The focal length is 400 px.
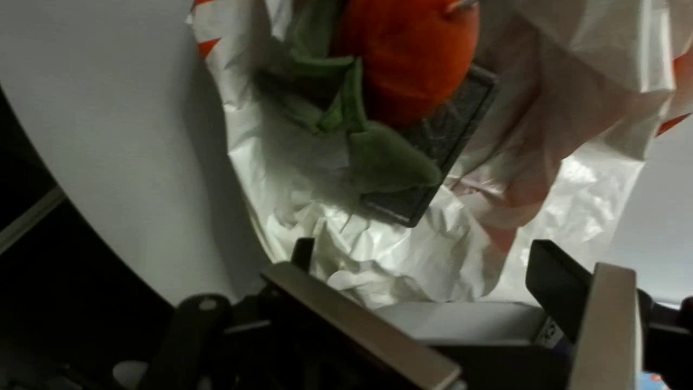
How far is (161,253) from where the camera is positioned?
0.456 m

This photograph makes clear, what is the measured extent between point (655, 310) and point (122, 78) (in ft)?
1.221

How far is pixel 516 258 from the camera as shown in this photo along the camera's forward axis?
260 millimetres

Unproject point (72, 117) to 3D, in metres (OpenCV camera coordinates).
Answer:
(-0.250, -0.072, 0.360)

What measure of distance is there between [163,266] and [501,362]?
1.501ft

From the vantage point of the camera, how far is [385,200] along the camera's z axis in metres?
0.310

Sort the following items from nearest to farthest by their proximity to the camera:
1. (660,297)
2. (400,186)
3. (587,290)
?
1. (587,290)
2. (400,186)
3. (660,297)

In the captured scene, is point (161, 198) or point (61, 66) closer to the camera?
point (61, 66)

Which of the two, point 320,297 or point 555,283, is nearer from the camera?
point 320,297

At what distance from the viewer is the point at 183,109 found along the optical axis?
1.106 ft

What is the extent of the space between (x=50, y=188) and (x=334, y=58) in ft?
6.058

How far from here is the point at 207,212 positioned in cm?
40.5

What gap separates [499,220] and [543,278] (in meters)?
0.162

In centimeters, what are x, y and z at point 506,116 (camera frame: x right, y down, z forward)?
(11.6, -5.9, 29.3)

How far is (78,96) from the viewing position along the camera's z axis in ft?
1.134

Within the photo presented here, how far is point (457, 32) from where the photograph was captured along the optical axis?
7.72 inches

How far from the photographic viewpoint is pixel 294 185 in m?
0.331

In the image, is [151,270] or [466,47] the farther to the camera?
[151,270]

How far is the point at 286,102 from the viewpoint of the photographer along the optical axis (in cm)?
27.5

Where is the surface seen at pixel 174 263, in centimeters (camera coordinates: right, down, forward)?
(-20.3, 7.7, 46.3)

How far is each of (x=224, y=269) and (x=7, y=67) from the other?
27.0 centimetres

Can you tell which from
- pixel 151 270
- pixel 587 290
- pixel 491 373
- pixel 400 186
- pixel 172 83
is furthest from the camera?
pixel 151 270

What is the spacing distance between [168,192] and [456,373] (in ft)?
1.256
